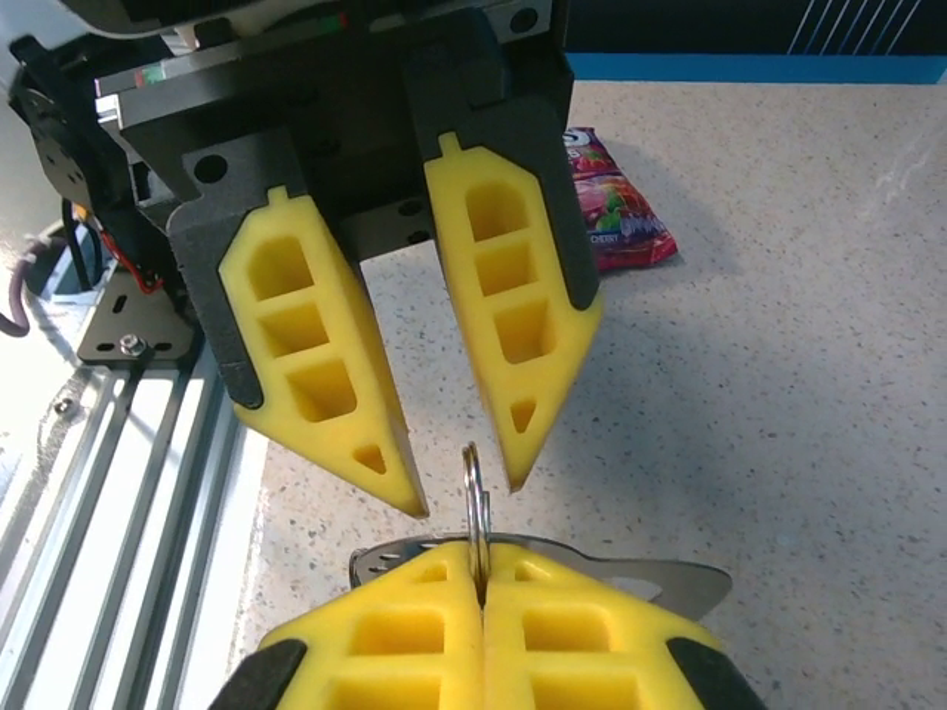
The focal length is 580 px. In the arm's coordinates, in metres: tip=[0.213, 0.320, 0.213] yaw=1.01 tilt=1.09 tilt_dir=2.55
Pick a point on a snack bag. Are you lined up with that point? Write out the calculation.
Snack bag: at (629, 237)
Where the gripper would land if it went straight down: (458, 706)
Error right in the image: about 0.114 m
Error up in the image: about 0.282 m
Image right, in the arm's axes = (cos(yaw), sin(yaw)) = (cos(1.01), sin(1.01)) = (0.532, 0.847)
Image up, in the arm's axes = (-sin(yaw), cos(yaw)) = (-0.847, 0.532)
Move = error right * image right + error up * image up = 0.114 * (0.532, 0.847) + 0.282 * (-0.847, 0.532) = (-0.178, 0.247) m
New position = tip + move = (0.213, 0.320) + (-0.178, 0.247) = (0.035, 0.567) m
Distance to move = sqrt((-0.178)^2 + 0.247^2) = 0.304 m
Lined up (within 0.02 m)? 0.304 >= 0.02, so no
